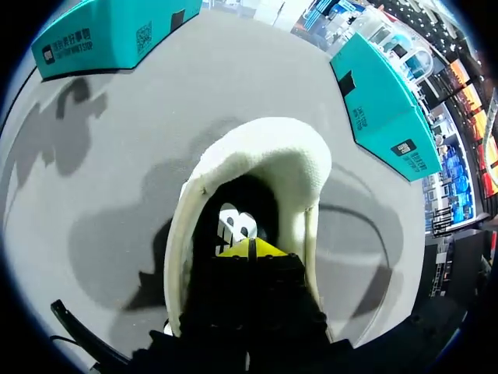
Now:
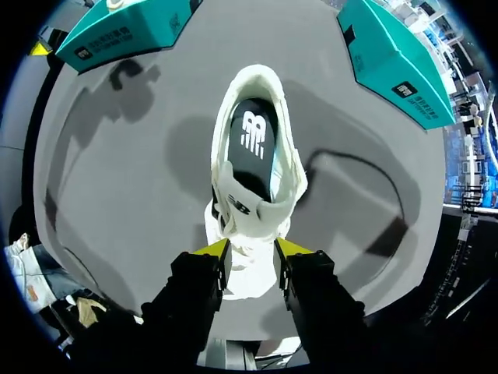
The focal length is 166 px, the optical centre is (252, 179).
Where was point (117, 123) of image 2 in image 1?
[48, 170]
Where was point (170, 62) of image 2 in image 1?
[124, 92]
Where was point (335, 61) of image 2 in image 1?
[333, 115]
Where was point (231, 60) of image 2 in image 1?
[204, 101]
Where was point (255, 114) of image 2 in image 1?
[239, 211]
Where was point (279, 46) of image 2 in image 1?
[271, 90]
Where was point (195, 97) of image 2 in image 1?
[143, 154]
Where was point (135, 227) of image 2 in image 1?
out of view
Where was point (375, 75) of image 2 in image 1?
[379, 134]
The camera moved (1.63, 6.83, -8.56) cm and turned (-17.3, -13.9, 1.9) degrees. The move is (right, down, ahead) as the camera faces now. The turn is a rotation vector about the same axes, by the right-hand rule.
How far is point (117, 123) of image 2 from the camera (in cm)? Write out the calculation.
In image 1: (48, 170)
Lens distortion: too large to triangulate
Estimated depth ≈ 21.9 cm
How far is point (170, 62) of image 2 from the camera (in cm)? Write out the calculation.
In image 1: (124, 92)
Lens distortion: too large to triangulate
Estimated depth ≈ 22.8 cm
